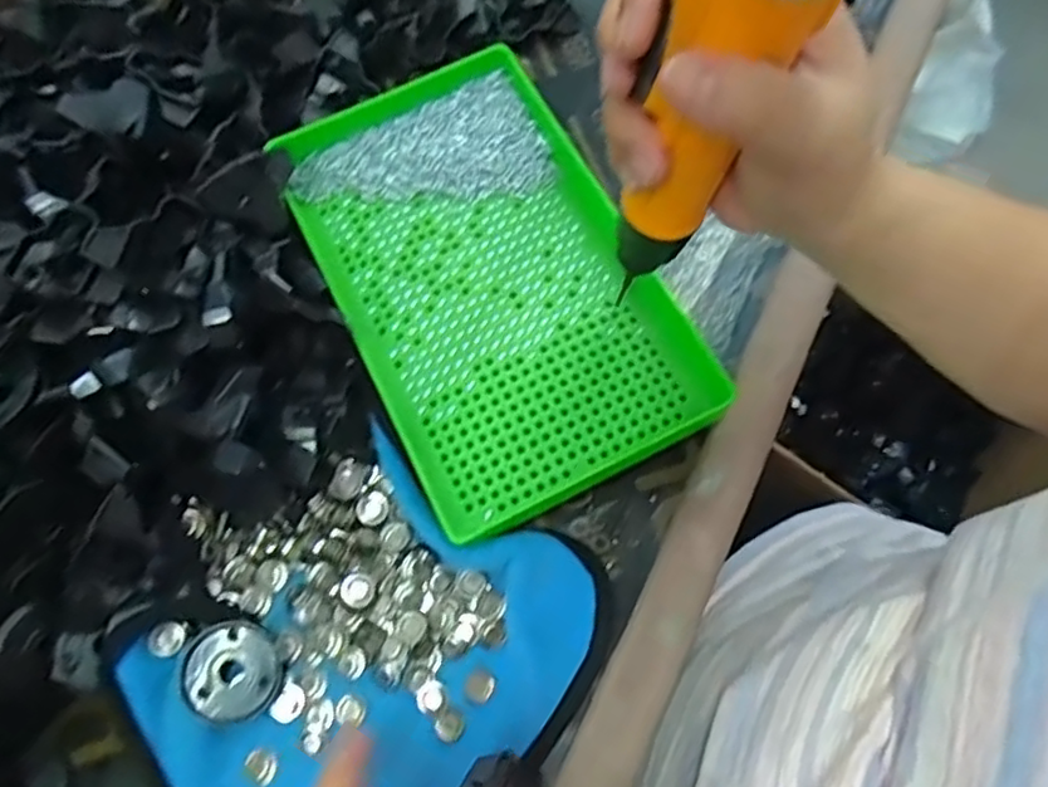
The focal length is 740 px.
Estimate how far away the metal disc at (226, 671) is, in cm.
33.2
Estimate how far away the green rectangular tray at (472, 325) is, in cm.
38.7
